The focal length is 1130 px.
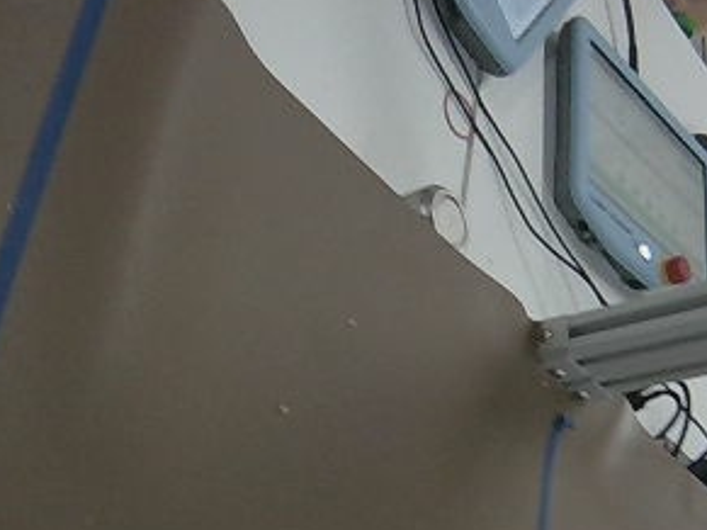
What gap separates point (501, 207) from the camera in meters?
0.898

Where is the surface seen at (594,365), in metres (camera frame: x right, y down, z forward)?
(0.153, 0.064, 0.717)

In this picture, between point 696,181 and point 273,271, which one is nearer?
point 273,271

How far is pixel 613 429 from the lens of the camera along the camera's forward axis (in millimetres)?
818

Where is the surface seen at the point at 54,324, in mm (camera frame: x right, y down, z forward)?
(-123, 24, 463)

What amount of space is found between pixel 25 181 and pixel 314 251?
17.6 cm

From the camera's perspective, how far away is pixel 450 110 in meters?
0.891

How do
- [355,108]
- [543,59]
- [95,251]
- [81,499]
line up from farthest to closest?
1. [543,59]
2. [355,108]
3. [95,251]
4. [81,499]

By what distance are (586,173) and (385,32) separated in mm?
231

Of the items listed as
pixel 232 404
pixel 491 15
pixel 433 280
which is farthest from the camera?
pixel 491 15

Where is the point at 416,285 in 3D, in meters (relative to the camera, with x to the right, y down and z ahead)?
(0.037, 0.012, 0.668)

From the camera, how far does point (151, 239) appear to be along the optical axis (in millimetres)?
515

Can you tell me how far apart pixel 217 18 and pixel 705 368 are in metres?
0.346

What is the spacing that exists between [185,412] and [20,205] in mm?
115

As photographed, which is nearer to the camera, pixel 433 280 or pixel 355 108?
pixel 433 280

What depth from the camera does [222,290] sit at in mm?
540

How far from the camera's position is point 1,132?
18.45 inches

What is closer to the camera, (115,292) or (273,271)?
(115,292)

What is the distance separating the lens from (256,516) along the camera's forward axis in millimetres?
518

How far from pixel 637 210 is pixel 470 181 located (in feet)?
0.736

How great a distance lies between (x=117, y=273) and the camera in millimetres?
496

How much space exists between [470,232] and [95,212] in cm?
40.8

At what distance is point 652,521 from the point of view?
823 mm
